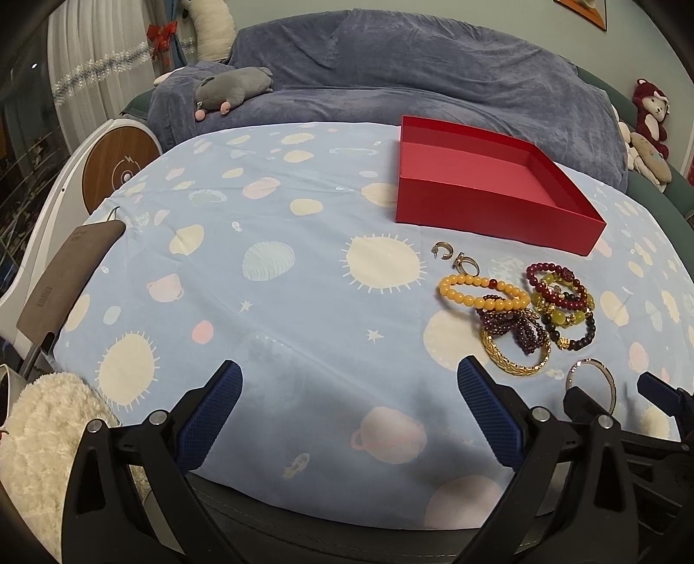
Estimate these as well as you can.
- Hey, which is nearer the camera, the spot at [358, 371] or the spot at [218, 119]?
- The spot at [358, 371]
- I need to know which is nearer the camera, the spot at [259, 446] or the spot at [404, 124].
- The spot at [259, 446]
- Of the spot at [410, 496] and the spot at [452, 339], which lies nearer to the camera?
- The spot at [410, 496]
- Camera distance of the spot at [560, 218]? Round it.
- Around 19cm
- Estimate the real-world distance between the spot at [404, 124] and the spot at [560, 218]. Round it.
- Around 29cm
